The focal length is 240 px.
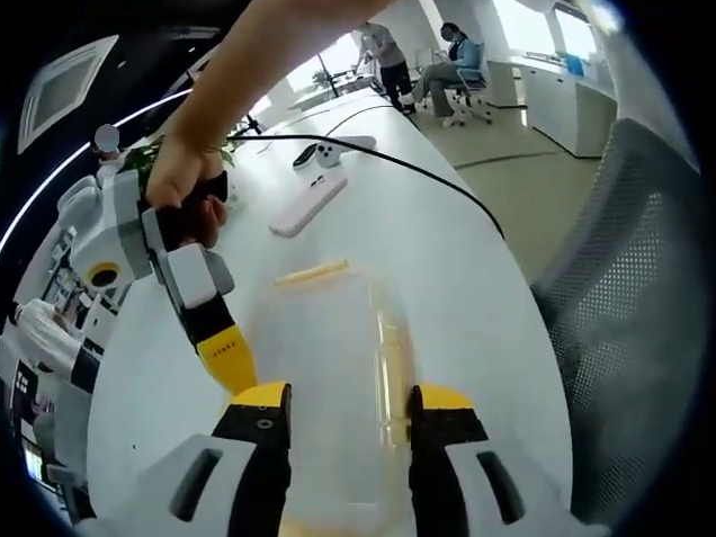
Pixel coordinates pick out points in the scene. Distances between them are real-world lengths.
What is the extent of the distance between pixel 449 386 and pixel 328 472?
0.387ft

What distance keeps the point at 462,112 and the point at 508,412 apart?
3040mm

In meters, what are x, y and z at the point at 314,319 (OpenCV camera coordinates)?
(-0.044, 0.052, 0.237)

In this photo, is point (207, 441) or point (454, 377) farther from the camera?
point (454, 377)

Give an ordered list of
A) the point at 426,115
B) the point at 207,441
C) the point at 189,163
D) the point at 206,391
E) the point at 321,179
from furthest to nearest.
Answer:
the point at 426,115 > the point at 321,179 > the point at 206,391 > the point at 189,163 > the point at 207,441

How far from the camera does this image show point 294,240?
1.120 ft

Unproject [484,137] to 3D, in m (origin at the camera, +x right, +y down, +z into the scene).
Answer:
(1.242, -1.284, 1.831)

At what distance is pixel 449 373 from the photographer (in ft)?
0.526

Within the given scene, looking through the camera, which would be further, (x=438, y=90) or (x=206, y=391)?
(x=438, y=90)

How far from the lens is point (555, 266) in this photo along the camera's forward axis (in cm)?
14.4

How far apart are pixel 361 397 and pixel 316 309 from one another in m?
0.107

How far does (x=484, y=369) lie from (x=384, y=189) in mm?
280

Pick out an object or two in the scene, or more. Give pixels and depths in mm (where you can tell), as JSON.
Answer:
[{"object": "potted plant", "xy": [227, 150]}, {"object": "black cable", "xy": [411, 167]}, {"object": "swivel chair", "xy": [474, 78]}, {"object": "small white controller", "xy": [321, 154], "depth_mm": 466}]

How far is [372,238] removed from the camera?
28.4 centimetres

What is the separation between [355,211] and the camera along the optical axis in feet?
1.093

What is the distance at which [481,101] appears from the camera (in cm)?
236.1

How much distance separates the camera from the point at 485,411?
0.131m

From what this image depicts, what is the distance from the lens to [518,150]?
1.554 m
